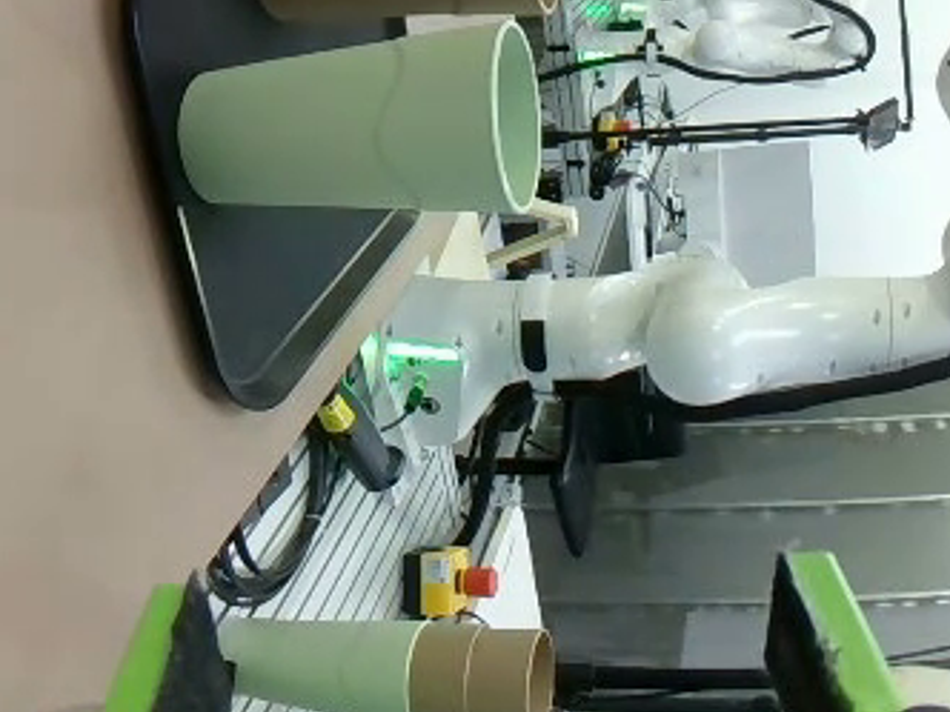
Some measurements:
Suppose someone pokes the black tray located at <273, 275> so it slides right in the picture; does it go away from the centre or toward the centre of the frame? toward the centre
Measuring x from the photo's centre, increasing to the right, is the black tray located at <273, 275>'s horizontal error positive or negative? negative
